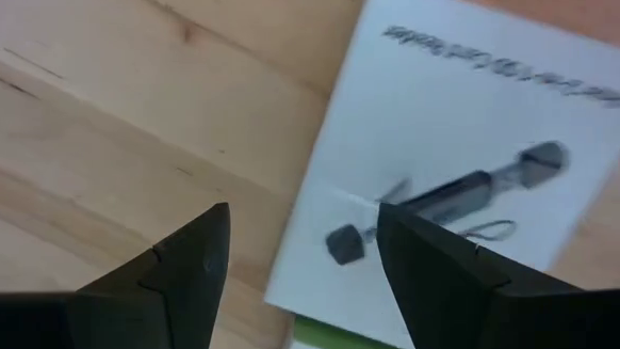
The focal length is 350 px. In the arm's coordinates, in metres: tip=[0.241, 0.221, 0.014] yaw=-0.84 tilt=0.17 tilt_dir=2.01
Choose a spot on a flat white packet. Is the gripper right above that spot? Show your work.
Flat white packet: pixel (459, 111)
Spot straight below the gripper: (316, 193)
Error right in the picture ≈ 0.047 m
Error up in the picture ≈ 0.033 m
Picture right, in the arm's axes = (cos(yaw), sin(yaw)) = (cos(-0.84), sin(-0.84)) = (0.667, -0.745)
Picture up, in the arm's axes = (-sin(yaw), cos(yaw)) = (0.745, 0.667)
Move = error right × picture right + error up × picture up = 0.047 × (0.667, -0.745) + 0.033 × (0.745, 0.667) = (0.056, -0.013) m
New position = tip + move = (0.241, 0.221) + (0.056, -0.013) = (0.297, 0.208) m
Length of the move = √(0.056² + (-0.013)²) = 0.057 m
Lined up (within 0.02 m)? 0.057 ≥ 0.02, so no
